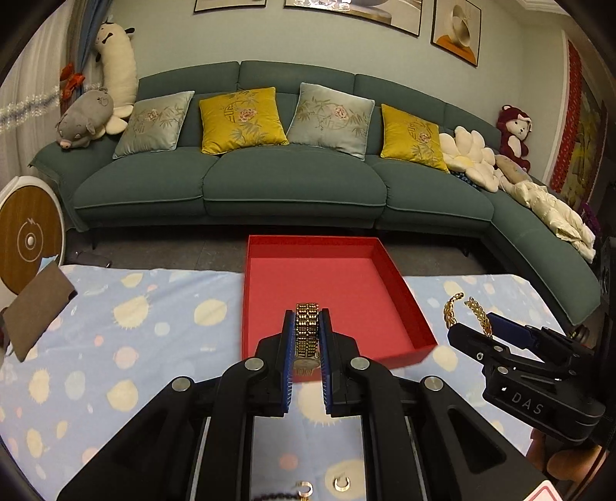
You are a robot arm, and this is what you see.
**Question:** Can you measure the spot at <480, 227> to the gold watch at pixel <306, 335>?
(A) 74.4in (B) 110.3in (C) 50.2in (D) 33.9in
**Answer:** C

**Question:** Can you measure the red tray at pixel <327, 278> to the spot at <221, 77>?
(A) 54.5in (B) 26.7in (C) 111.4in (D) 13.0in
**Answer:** A

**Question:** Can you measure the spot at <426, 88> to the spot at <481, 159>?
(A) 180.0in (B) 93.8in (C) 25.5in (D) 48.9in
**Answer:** C

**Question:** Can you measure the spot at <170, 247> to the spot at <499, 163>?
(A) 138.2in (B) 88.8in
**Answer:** B

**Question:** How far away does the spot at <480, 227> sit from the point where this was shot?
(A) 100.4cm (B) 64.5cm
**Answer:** A

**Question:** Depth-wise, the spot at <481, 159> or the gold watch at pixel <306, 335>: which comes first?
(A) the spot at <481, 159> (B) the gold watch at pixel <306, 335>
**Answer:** B

